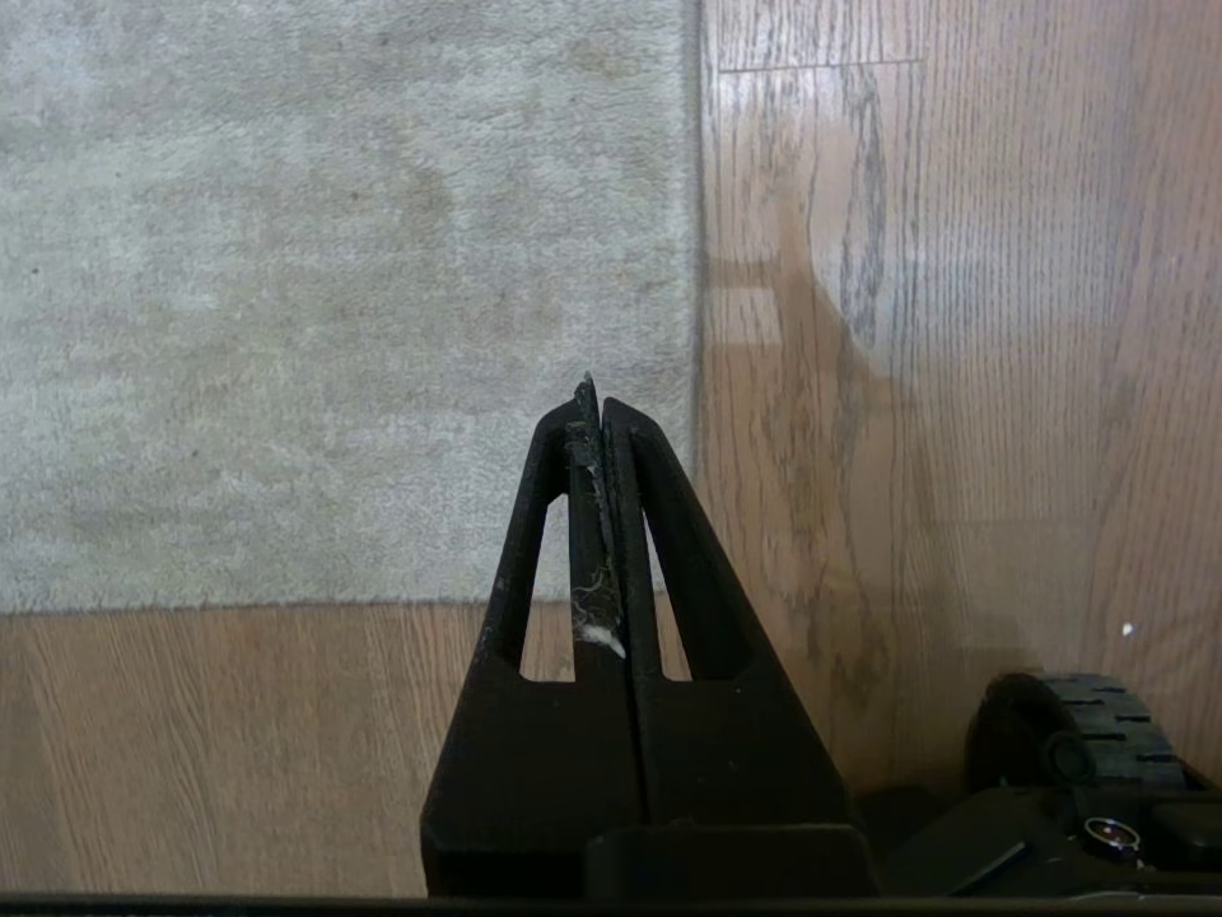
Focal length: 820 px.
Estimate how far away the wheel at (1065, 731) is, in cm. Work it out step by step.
Physical size: about 12.3 cm
Edge pixels: (969, 733), (1161, 731)
Size in pixels = sqrt((1161 - 969)^2 + (733 - 731)^2) = 192 px
Distance from the camera = focal length * physical size / size in pixels = 820 * 12.3 / 192 = 52.5 cm
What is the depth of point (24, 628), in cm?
60.6
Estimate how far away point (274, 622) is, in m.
0.59
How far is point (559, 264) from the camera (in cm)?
52.8
